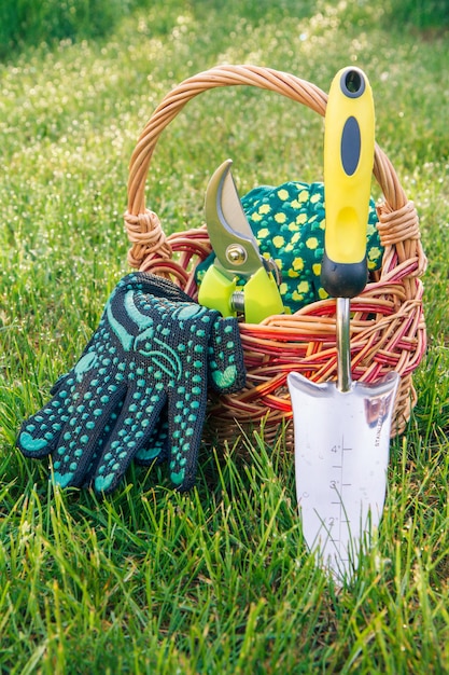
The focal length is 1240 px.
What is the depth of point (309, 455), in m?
0.769
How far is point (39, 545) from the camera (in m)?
0.736
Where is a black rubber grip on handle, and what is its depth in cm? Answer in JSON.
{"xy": [344, 277], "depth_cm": 73.5}
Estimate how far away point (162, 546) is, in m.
0.752
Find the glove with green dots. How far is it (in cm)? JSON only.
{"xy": [138, 388], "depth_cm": 81.0}
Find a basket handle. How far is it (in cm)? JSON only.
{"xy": [297, 91], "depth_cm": 79.3}
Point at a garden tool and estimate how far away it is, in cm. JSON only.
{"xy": [344, 404], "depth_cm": 77.0}
